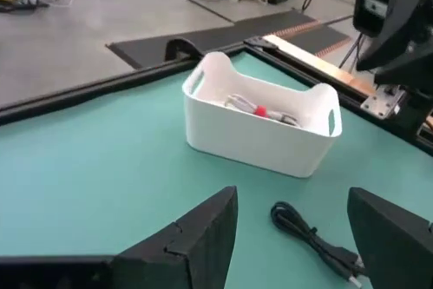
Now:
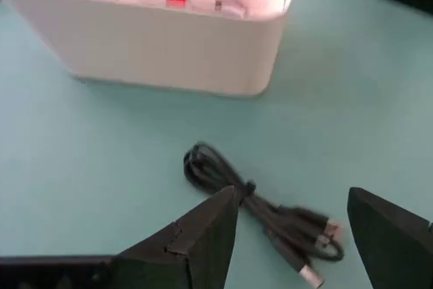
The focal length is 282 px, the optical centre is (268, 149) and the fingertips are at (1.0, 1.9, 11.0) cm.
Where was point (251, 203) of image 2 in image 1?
[314, 239]
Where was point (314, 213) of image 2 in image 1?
[353, 249]
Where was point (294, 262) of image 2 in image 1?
[344, 273]
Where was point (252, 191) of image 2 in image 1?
[314, 232]
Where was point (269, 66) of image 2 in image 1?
[318, 162]
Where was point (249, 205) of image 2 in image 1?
[314, 240]
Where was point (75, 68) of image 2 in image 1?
[198, 143]
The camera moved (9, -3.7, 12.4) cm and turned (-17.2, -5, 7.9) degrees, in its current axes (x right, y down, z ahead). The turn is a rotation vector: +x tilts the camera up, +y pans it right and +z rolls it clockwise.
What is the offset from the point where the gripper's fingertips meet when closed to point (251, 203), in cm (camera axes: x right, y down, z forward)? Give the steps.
Match in image 1: (314, 239)
Lens distortion: small
Without the rotation = (314, 239) rotated by (17.2, 5, -7.9) degrees = (343, 144)
Disparity in x = 343 - 251 = 92 px
Pixels from centre = 343 - 268 = 75 px
Depth = (focal length * move right - pixels from centre * move ahead) / disparity = (282 * 9 - 75 * 12.4) / 92 = (2538 - 930) / 92 = 1608 / 92 = 17.5 cm
Right of the camera = (x - centre x) * depth / focal length = (251 - 268) * 17.5 / 282 = -1.1 cm
Down from the camera = (y - centre y) * depth / focal length = (203 - 149) * 17.5 / 282 = 3.4 cm
From the fingertips = (right, down, depth) - fingertips = (-1.1, 3.4, 17.5) - (1.0, 1.9, 11.0) = (-2.1, 1.5, 6.5) cm
Is that point where the fingertips would close? no
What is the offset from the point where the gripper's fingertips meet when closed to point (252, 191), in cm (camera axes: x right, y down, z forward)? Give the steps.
Match in image 1: (314, 232)
Lens distortion: small
Without the rotation = (314, 232) rotated by (17.2, 5, -7.9) degrees = (343, 137)
Disparity in x = 343 - 252 = 91 px
Pixels from centre = 343 - 268 = 75 px
Depth = (focal length * move right - pixels from centre * move ahead) / disparity = (282 * 9 - 75 * 12.4) / 91 = (2538 - 930) / 91 = 1608 / 91 = 17.7 cm
Right of the camera = (x - centre x) * depth / focal length = (252 - 268) * 17.7 / 282 = -1.0 cm
Down from the camera = (y - centre y) * depth / focal length = (191 - 149) * 17.7 / 282 = 2.6 cm
From the fingertips = (right, down, depth) - fingertips = (-1.0, 2.6, 17.7) - (1.0, 1.9, 11.0) = (-2.0, 0.7, 6.7) cm
Is that point where the fingertips would close? no
